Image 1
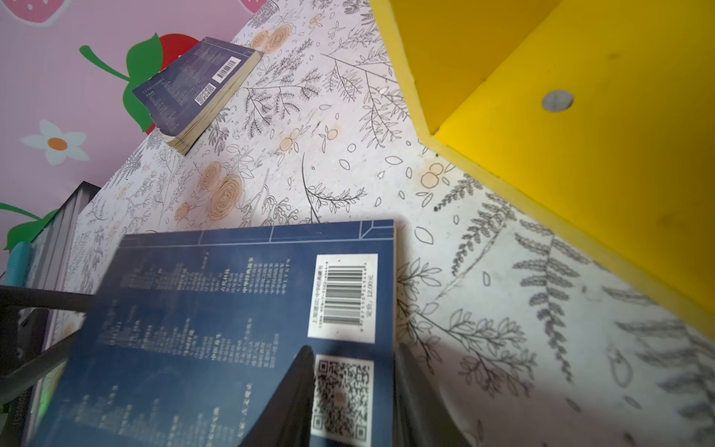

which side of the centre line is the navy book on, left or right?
Left.
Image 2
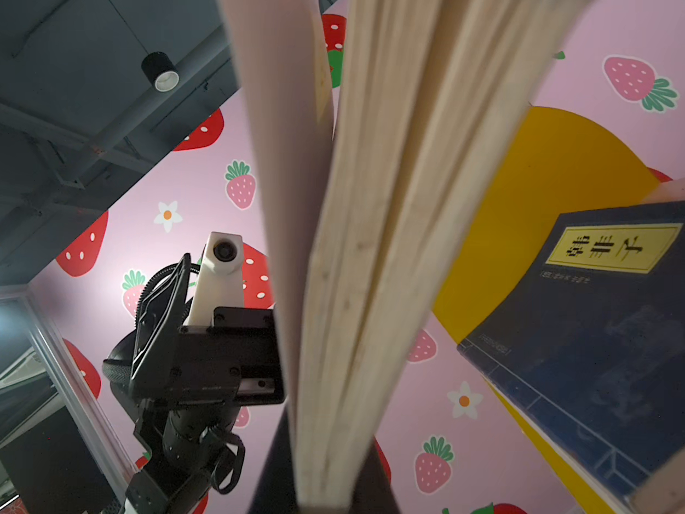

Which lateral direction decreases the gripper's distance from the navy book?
Right.
